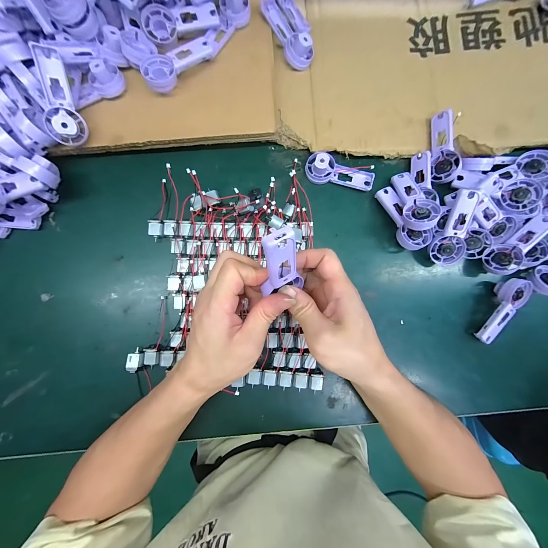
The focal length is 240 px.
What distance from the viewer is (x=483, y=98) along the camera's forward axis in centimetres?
33.5

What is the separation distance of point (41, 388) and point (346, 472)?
39.7cm

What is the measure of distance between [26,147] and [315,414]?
48.3 cm

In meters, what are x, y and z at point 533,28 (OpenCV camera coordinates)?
(0.370, -0.349, 0.336)

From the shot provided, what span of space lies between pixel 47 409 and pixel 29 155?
306mm

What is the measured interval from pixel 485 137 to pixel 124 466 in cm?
58.0

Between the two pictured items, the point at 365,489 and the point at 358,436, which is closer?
the point at 365,489

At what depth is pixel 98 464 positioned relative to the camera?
8.84 inches

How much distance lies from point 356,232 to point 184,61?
12.11 inches

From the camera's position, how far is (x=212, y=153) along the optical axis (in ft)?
1.060

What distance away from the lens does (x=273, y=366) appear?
0.297 metres

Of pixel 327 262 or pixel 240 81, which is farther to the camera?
pixel 240 81

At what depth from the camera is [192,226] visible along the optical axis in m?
0.304

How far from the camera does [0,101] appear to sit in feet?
0.889

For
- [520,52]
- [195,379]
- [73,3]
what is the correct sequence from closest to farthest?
1. [195,379]
2. [73,3]
3. [520,52]

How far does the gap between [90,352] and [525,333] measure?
1.919 feet

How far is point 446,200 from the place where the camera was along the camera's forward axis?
32.6 cm

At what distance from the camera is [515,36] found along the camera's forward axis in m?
0.338

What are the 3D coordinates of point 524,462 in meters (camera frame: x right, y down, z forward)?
(0.516, 0.388, 0.485)

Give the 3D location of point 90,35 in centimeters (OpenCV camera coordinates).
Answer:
(-22.2, -28.7, 28.4)

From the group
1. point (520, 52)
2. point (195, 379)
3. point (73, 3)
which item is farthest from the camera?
point (520, 52)

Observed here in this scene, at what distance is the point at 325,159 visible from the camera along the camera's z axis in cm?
31.0
